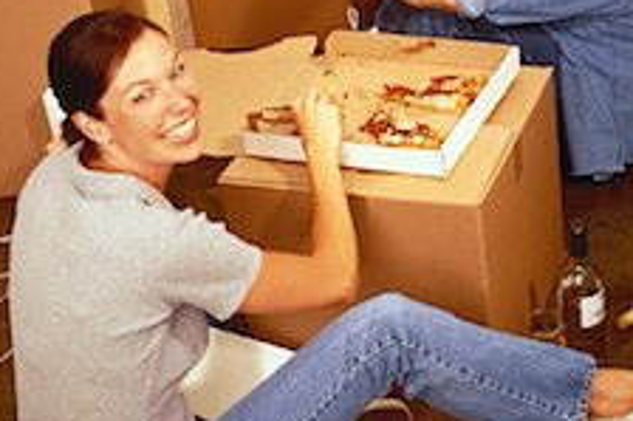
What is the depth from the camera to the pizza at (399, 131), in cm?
193.6
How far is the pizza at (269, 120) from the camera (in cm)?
202.5
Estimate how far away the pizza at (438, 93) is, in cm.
205.5
